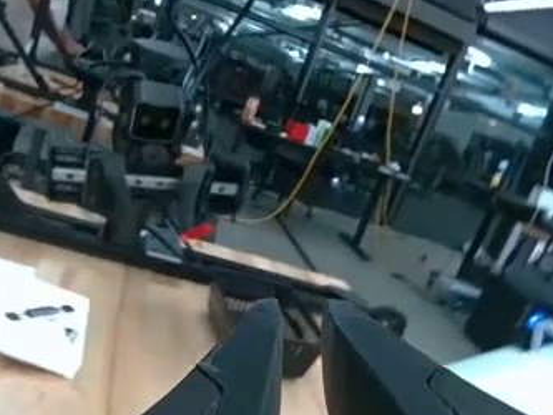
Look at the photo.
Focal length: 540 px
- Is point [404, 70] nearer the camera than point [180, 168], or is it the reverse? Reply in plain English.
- Measured from the camera, the closer of point [404, 70] and point [180, 168] is point [180, 168].
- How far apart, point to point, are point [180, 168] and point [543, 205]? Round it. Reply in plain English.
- The real-world distance between point [180, 168] and point [543, 205] is approximately 366 centimeters.
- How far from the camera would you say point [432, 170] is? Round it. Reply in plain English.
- From where the picture was taken, point [432, 170] is about 473 centimeters away.
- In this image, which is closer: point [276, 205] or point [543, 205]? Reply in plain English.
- Looking at point [276, 205] and point [543, 205], the camera sits closer to point [543, 205].
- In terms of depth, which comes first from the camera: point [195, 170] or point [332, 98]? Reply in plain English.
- When point [195, 170] and point [332, 98] are compared by distance to the camera, the closer is point [195, 170].
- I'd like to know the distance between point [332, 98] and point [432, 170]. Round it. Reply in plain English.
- Taking depth into account, point [332, 98] and point [432, 170] are 107 centimeters apart.
